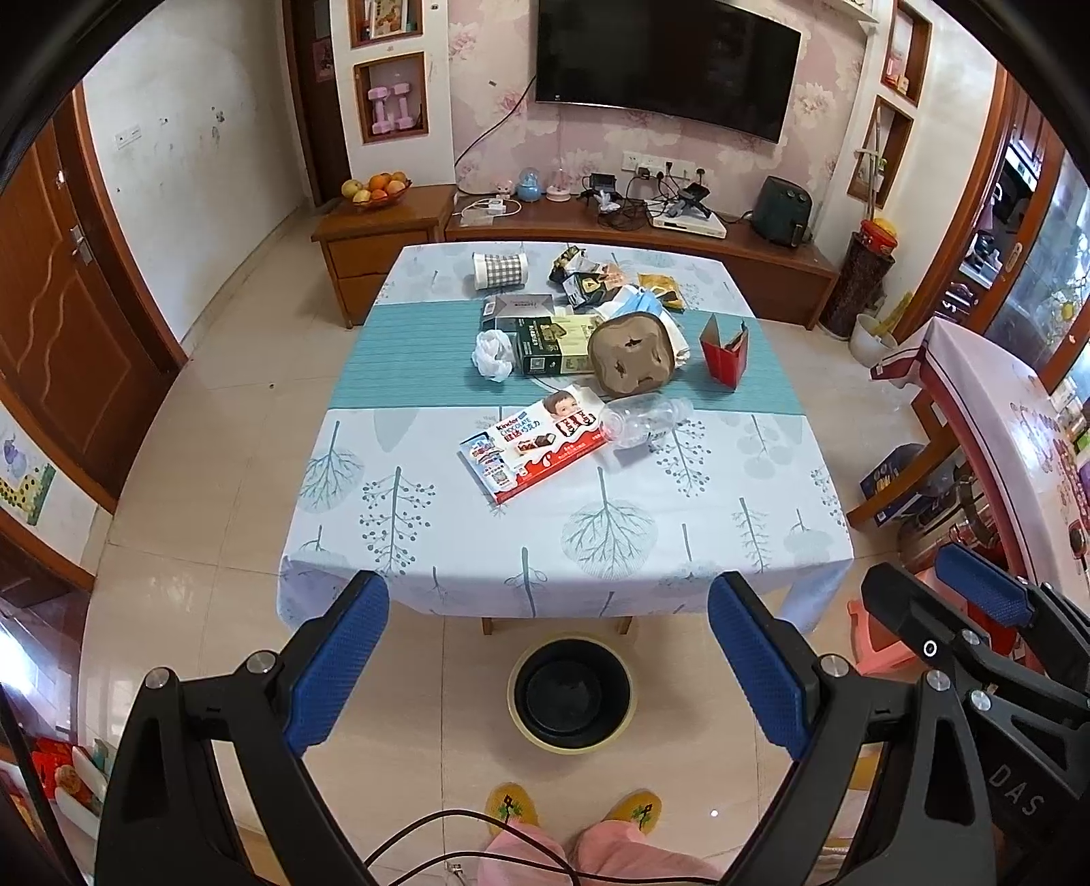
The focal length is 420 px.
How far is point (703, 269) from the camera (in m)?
0.734
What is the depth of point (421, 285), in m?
0.653
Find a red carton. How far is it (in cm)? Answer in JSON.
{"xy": [726, 352], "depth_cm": 48.1}
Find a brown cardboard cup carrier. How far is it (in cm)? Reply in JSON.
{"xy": [634, 355], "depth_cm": 45.6}
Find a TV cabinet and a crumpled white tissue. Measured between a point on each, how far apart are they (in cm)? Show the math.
TV cabinet: pixel (636, 238), depth ~ 141.3 cm
Crumpled white tissue: pixel (492, 354), depth ~ 49.1 cm
Offset across the image ~ 83.6 cm
Depth offset = 141.3 - 49.1 = 92.2 cm
Straight-line distance = sqrt(offset across the image**2 + depth offset**2) = sqrt(83.6**2 + 92.2**2) = 124.5 cm
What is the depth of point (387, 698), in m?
0.849
